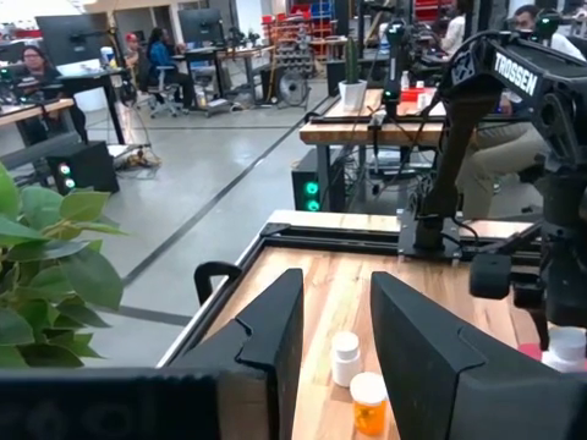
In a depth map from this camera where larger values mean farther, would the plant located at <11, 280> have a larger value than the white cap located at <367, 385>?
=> No.
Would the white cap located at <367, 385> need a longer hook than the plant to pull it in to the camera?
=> Yes.
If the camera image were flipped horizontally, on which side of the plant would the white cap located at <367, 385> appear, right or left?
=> Left.
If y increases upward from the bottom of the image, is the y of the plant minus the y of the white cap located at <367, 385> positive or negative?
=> Positive.
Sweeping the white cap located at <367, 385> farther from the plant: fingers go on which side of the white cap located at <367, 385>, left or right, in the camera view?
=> Left.
